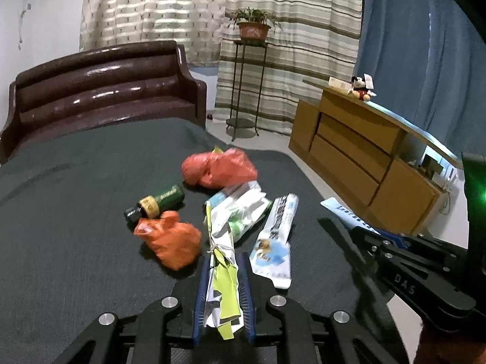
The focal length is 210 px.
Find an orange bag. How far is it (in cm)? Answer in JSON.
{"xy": [175, 242], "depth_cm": 15.2}
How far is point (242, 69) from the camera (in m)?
1.535
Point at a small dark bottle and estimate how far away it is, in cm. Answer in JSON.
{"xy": [149, 207], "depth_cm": 18.8}
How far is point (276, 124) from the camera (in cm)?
188.8
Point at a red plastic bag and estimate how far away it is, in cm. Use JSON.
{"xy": [213, 170], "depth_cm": 21.2}
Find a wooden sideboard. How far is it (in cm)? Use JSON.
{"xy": [348, 139], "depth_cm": 103.1}
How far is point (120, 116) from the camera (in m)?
1.299
